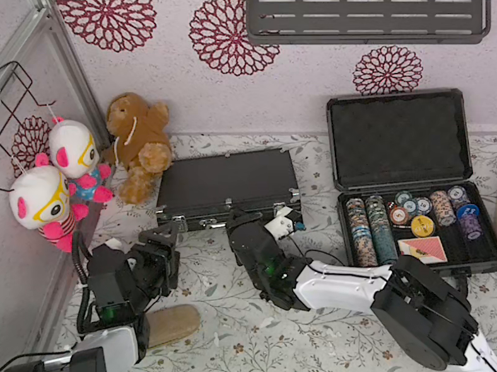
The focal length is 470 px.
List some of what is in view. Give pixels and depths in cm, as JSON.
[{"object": "grey hard poker case", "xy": [400, 167], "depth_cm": 108.8}, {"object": "poker chips row", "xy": [374, 223], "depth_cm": 101.9}, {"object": "brown teddy bear", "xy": [139, 140], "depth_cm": 111.2}]
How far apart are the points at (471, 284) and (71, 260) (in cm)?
74.5
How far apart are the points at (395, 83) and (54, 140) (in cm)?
78.7
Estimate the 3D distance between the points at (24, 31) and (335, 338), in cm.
84.7
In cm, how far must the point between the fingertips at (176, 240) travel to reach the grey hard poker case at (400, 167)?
52.3
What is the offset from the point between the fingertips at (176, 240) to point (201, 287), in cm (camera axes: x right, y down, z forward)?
3.3, 10.5, 6.3
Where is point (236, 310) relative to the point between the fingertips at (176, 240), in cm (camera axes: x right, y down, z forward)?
11.1, 14.5, 3.2
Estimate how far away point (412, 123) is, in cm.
109.8
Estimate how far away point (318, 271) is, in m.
0.72
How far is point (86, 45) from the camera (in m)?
1.06
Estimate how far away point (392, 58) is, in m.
1.11
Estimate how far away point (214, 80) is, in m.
1.15
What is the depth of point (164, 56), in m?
1.09
